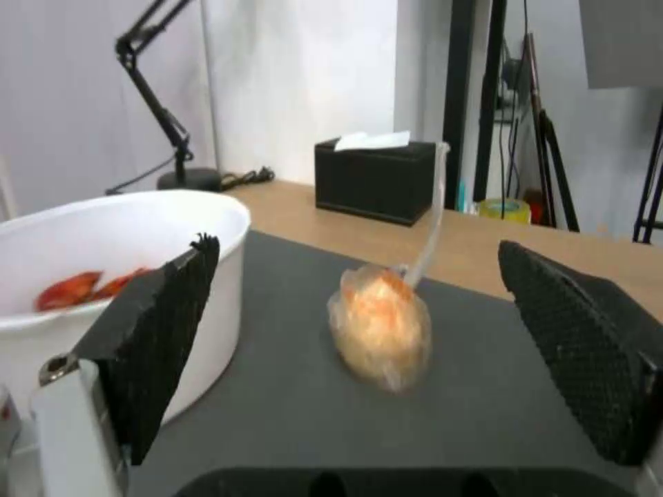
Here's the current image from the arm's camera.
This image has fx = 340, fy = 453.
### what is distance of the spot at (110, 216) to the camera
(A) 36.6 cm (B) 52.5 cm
(A)

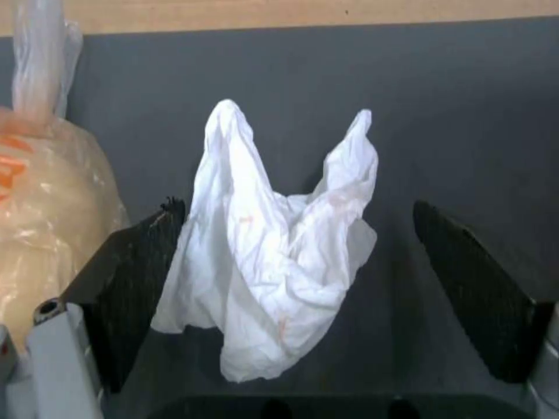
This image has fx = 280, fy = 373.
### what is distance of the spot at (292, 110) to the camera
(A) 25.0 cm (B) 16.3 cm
(B)

